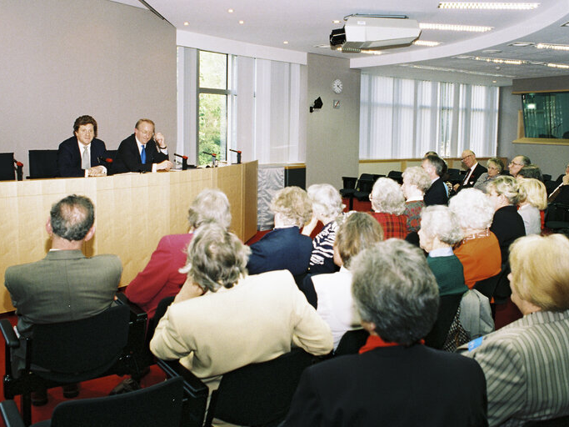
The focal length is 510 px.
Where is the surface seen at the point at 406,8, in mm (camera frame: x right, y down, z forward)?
(1798, -3001, 7404)

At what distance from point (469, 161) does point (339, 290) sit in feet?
25.1

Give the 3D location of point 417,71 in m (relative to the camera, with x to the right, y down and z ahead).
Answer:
(3.70, -3.94, 13.99)

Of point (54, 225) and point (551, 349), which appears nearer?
point (551, 349)

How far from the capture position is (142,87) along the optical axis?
8.53m

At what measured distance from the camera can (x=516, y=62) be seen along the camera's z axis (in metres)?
11.7

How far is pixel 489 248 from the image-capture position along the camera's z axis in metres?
3.73

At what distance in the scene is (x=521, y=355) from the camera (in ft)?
5.97

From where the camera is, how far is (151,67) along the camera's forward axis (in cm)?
869

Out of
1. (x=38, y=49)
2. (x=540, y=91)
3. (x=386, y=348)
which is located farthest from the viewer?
(x=540, y=91)

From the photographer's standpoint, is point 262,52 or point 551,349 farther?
point 262,52

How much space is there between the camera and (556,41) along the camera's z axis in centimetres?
869

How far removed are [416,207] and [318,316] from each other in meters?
2.98

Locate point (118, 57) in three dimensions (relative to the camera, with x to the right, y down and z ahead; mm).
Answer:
(-2626, -2463, 8098)

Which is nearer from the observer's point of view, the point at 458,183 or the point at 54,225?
the point at 54,225

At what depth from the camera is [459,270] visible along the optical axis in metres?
3.03

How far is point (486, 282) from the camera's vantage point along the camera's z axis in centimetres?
372

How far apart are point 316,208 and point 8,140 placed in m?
4.88

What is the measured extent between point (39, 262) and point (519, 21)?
7985mm

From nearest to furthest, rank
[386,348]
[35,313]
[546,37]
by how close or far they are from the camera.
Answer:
[386,348], [35,313], [546,37]

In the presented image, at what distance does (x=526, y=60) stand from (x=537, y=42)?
2634 millimetres

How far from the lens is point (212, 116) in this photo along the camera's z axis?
10581 mm

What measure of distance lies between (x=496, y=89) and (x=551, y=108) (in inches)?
140
